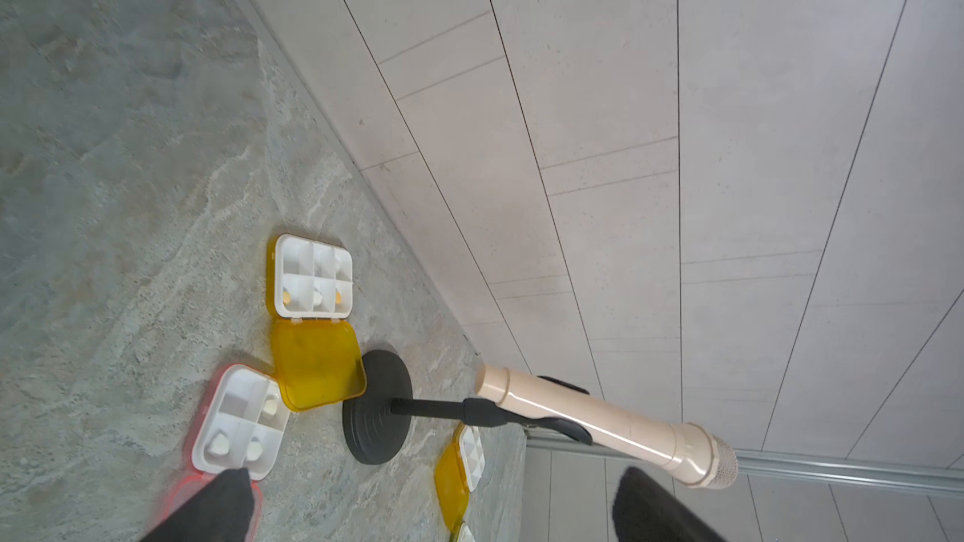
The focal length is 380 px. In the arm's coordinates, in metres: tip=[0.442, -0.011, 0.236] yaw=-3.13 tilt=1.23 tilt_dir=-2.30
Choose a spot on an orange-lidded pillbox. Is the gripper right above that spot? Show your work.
Orange-lidded pillbox: at (314, 273)
Where the gripper would land: (53, 437)
Error right in the image ≈ 0.141 m
Error up in the image ≈ 0.112 m
Image right, in the arm's axes = (cos(yaw), sin(yaw)) = (cos(-3.13), sin(-3.13)) = (-1.000, -0.012)
Image up, in the arm's axes = (-sin(yaw), cos(yaw)) = (0.012, -1.000)
Move = error right * image right + error up * image up = 0.141 * (-1.000, -0.012) + 0.112 * (0.012, -1.000) = (-0.140, -0.114) m
Goal = tip + move = (0.442, -0.011) + (-0.140, -0.114) = (0.302, -0.125) m
Distance to move = sqrt((-0.140)^2 + (-0.114)^2) = 0.181 m
Lined up (within 0.02 m)? 0.181 >= 0.02, so no
